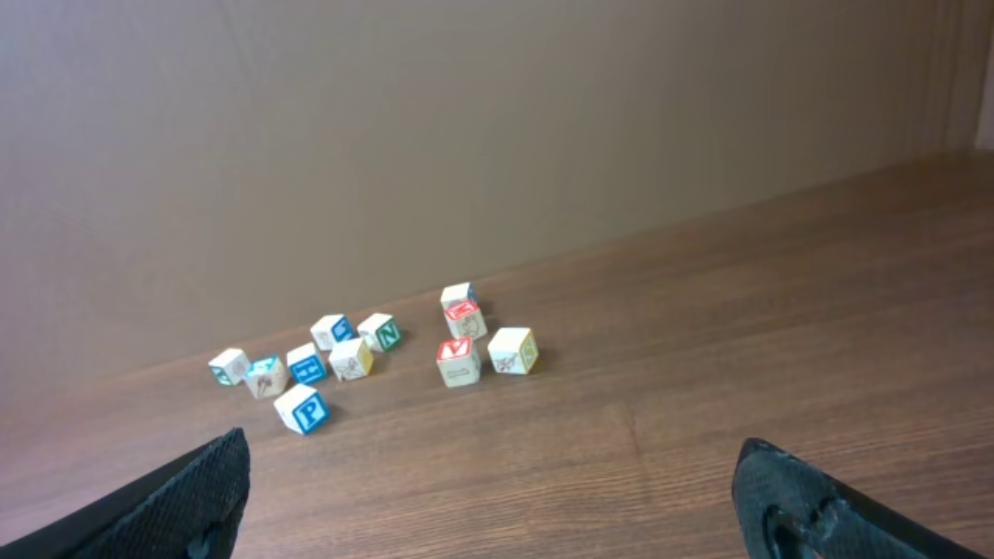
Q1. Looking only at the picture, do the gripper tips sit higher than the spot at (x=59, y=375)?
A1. no

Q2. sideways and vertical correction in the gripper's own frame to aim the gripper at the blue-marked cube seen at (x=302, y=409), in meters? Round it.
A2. 0.17 meters left, then 0.22 meters down

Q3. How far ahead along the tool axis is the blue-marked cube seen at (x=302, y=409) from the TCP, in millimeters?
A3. 285 millimeters

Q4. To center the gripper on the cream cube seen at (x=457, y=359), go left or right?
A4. left

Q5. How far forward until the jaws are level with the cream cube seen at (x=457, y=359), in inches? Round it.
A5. 12 inches

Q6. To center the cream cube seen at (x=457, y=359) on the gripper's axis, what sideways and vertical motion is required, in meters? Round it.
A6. 0.03 meters left, then 0.18 meters down

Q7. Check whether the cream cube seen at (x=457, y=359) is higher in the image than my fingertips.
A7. yes

